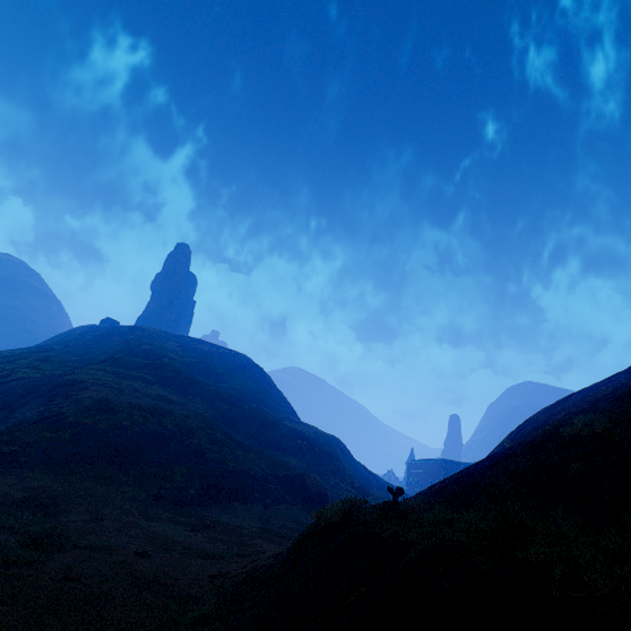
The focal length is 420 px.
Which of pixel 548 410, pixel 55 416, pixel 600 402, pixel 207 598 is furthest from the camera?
pixel 55 416

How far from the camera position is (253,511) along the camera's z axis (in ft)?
95.5

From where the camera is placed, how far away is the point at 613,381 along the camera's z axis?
25.2 m

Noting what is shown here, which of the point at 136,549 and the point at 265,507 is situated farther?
the point at 265,507

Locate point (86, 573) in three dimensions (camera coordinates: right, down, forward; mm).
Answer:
(-5431, 6142, 10264)

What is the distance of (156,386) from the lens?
177 feet

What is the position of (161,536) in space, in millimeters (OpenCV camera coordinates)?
(-5868, 8470, 16379)

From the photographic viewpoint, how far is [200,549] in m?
15.1

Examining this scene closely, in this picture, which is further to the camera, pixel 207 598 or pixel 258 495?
pixel 258 495

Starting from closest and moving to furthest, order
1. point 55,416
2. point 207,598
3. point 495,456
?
point 207,598 < point 495,456 < point 55,416

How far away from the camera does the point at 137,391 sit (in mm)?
46256

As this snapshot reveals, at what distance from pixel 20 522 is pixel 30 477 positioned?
9.16 meters

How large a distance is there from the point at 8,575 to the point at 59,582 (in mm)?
1117

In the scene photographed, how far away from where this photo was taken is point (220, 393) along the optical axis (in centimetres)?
6161

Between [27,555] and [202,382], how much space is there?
5298 cm

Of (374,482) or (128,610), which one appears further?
(374,482)

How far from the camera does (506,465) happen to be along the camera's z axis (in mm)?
8699

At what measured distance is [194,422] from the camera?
40613 mm

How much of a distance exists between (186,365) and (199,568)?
5650cm

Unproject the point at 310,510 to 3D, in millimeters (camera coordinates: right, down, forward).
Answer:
(-396, 15910, 34362)

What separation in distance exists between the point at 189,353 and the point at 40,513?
57.4m

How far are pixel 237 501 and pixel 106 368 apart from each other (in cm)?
3223

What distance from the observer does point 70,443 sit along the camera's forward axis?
2696 cm
